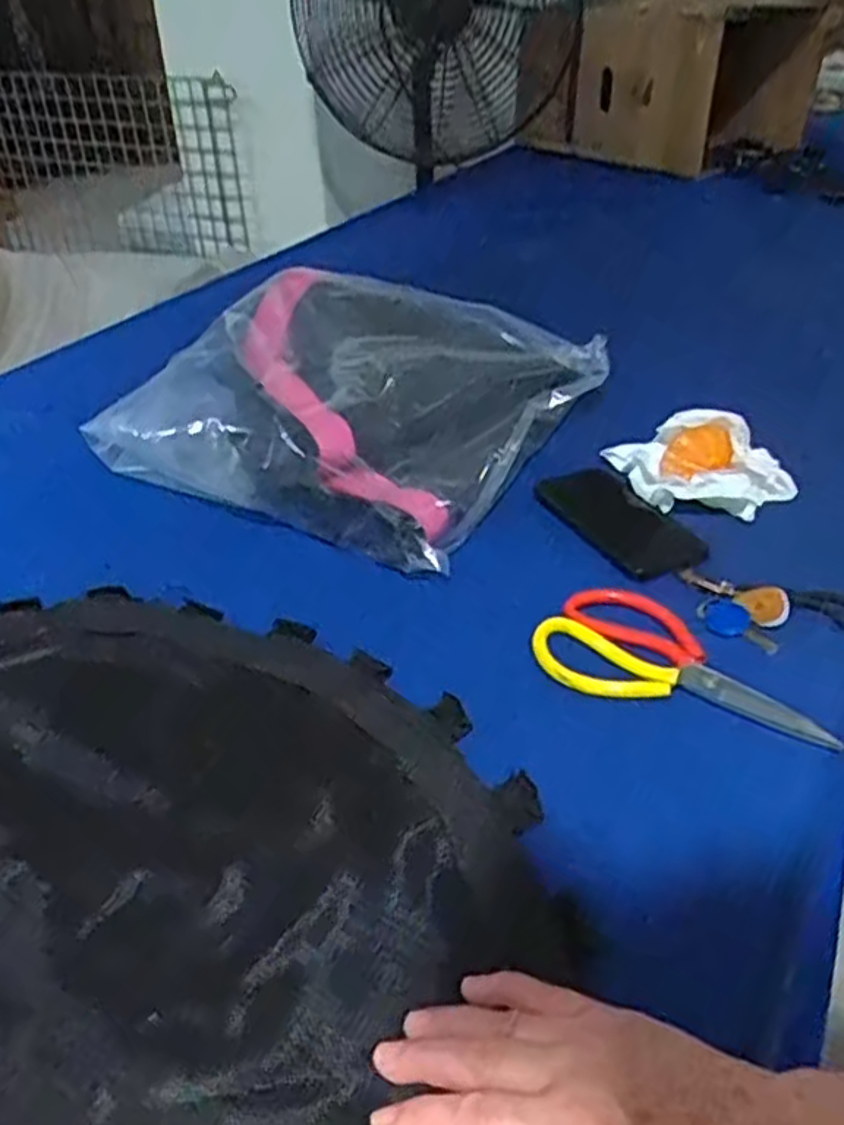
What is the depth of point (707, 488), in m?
0.788
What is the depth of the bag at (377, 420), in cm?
89.3
